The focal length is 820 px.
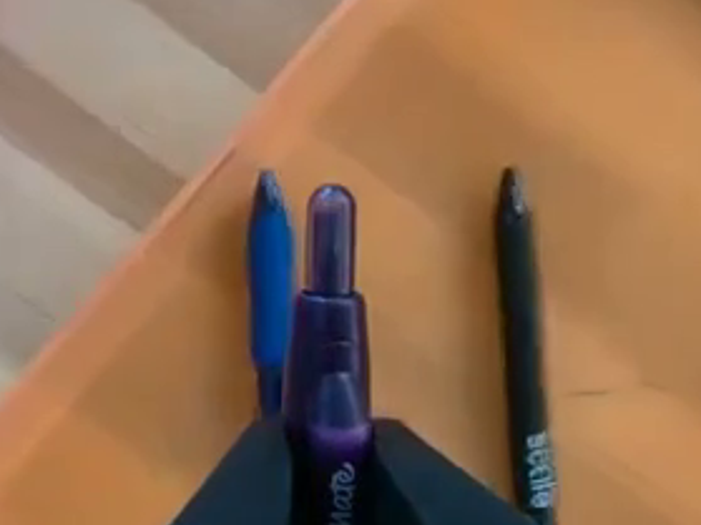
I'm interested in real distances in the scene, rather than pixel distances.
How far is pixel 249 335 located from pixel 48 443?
5.5 cm

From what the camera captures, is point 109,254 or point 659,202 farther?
point 659,202

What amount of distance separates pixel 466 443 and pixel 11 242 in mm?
122

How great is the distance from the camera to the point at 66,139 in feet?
0.622

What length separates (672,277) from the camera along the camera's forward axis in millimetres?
220

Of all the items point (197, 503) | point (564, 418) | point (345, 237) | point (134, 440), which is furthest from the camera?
point (564, 418)

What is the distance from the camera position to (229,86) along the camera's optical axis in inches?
7.79

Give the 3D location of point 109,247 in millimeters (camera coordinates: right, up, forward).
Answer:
(-58, 4, 190)

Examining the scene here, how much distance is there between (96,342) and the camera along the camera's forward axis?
0.189 metres

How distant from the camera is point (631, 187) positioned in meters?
0.218

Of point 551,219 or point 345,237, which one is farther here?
point 551,219

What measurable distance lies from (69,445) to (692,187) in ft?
0.558

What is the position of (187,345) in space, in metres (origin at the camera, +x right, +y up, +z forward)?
(-0.040, -0.020, 0.193)

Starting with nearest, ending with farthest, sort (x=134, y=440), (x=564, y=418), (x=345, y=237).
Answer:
(x=345, y=237) → (x=134, y=440) → (x=564, y=418)

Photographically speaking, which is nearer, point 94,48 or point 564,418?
point 94,48

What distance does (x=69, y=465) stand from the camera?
0.187 meters

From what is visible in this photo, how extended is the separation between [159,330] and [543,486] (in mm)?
103

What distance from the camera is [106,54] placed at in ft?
0.631

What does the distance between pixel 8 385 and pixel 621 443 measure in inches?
6.07

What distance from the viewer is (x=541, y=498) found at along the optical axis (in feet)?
0.674

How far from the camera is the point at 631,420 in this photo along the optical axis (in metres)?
0.216

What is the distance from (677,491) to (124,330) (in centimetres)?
14.7

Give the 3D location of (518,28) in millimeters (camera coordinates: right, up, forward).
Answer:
(41, 58, 213)
